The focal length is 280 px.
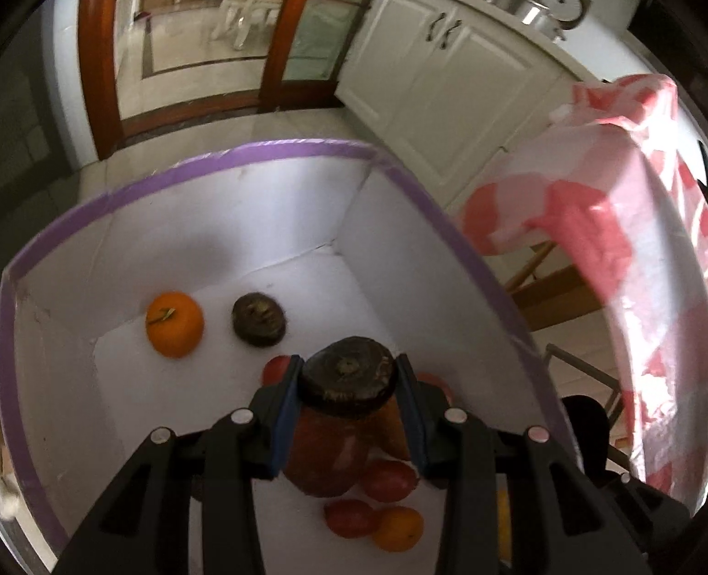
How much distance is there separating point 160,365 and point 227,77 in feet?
5.312

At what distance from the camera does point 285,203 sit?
0.181 metres

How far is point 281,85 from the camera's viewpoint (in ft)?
3.352

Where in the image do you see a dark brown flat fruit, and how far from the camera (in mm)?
(348,375), 101 mm

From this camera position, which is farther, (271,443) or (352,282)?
(352,282)

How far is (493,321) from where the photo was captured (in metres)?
0.155

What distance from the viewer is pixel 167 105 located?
887 millimetres

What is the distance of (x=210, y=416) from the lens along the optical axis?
16.2cm

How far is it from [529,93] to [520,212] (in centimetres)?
72.5

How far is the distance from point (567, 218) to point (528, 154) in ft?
0.258

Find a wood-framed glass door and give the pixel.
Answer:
[279, 52]

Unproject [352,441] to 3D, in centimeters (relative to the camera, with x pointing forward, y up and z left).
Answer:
(14.8, -8.9, 0.1)

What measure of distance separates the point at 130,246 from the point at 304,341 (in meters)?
0.142

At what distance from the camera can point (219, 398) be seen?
17.0 centimetres

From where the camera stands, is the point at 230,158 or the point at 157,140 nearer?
the point at 230,158

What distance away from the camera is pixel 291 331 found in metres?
0.211

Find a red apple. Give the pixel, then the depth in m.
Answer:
[327,455], 0.139 m

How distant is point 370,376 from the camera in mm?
101

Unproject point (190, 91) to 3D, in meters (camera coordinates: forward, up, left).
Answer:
(0.974, 0.975, 0.801)

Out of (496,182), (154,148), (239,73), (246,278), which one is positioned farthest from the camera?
(239,73)
